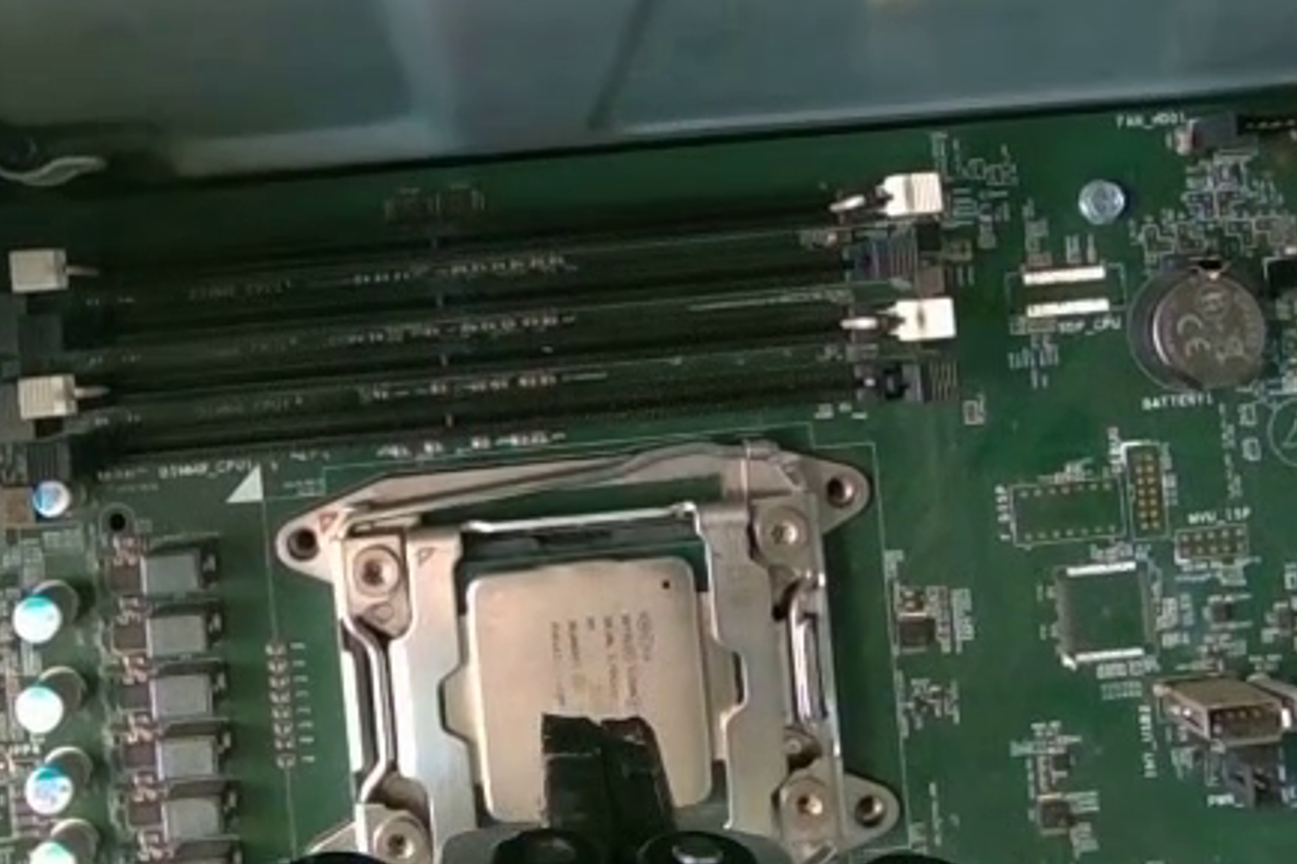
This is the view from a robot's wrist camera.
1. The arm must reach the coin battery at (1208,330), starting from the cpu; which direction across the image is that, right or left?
right
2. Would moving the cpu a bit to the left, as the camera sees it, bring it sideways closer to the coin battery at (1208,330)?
no
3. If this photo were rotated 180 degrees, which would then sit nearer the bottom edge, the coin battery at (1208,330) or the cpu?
the coin battery
